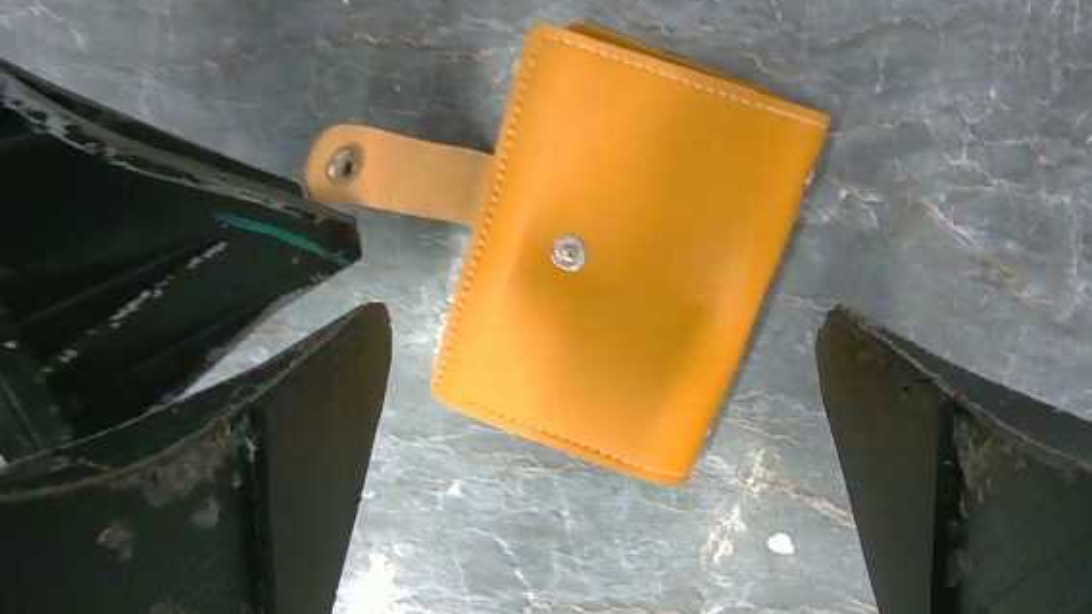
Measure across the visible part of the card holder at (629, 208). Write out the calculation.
Actual size: about 11.7 cm
Edge pixels: (320, 140), (758, 307)
Size in the image = sqrt((758 - 320)^2 + (307 - 140)^2) = 469 px
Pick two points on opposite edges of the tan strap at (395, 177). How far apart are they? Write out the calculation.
Actual size: about 2.0 cm
Edge pixels: (390, 211), (402, 137)
Size in the image = sqrt((402 - 390)^2 + (211 - 137)^2) = 75 px
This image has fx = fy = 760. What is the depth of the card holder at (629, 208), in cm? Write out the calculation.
Depth = focal length * actual size / size in the image = 760 * 11.7 / 469 = 19.0 cm
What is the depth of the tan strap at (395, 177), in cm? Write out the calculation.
Depth = focal length * actual size / size in the image = 760 * 2.0 / 75 = 20.3 cm
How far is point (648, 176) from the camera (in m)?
0.186
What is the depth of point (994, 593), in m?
0.083
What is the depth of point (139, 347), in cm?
15.5
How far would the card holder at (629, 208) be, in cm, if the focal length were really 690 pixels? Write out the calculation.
Depth = focal length * actual size / size in the image = 690 * 11.7 / 469 = 17.2 cm
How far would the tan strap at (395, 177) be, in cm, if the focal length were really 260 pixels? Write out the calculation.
Depth = focal length * actual size / size in the image = 260 * 2.0 / 75 = 6.9 cm
